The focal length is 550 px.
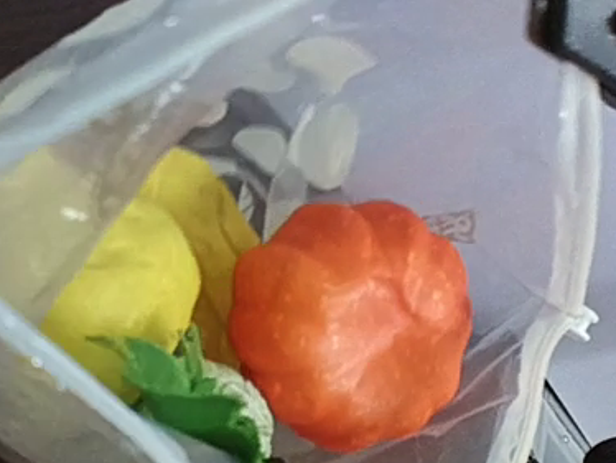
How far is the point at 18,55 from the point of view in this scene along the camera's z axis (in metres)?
0.297

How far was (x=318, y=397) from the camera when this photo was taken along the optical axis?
0.482ft

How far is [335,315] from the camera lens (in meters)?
0.149

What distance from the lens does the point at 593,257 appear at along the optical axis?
0.483 m

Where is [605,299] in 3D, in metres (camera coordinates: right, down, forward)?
(0.297, 0.070, 0.499)

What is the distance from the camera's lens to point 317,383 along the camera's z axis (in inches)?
5.77

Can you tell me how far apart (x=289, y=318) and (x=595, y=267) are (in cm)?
44.3

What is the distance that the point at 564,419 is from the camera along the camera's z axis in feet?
1.902

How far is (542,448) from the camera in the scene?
0.509m

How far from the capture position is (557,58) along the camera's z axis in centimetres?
11.3

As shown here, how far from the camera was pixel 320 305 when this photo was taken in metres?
0.148

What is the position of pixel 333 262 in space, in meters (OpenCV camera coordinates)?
(0.007, 0.009, 0.153)

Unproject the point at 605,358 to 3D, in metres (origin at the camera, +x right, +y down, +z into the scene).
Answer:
(0.322, 0.139, 0.533)
